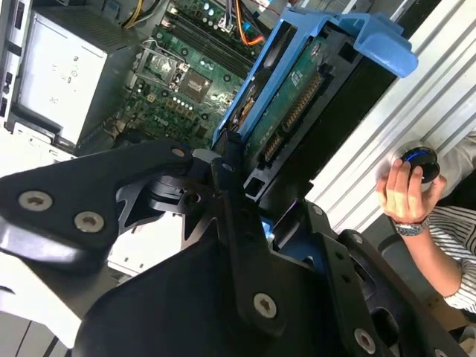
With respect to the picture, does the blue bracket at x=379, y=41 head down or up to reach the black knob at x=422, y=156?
Down.
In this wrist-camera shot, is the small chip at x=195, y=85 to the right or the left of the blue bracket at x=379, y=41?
Left.
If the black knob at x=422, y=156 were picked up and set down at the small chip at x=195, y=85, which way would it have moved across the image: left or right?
Left.
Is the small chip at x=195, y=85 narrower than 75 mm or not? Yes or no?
Yes.
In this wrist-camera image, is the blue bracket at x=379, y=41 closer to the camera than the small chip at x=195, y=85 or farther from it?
Closer.
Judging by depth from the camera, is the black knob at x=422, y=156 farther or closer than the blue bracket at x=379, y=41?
Farther.
